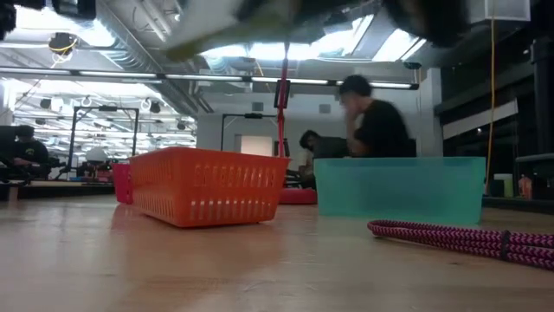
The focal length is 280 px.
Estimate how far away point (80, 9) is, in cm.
31.1
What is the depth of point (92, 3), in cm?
30.8
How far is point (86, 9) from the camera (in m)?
0.31
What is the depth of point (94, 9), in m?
0.31
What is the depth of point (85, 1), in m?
0.31
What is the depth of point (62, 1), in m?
0.30
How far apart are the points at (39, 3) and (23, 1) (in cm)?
1.4
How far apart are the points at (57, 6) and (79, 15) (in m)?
0.02
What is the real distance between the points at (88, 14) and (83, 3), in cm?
2.0
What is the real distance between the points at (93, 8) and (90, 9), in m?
0.006
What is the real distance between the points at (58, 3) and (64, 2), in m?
0.007
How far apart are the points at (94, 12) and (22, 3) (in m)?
0.07
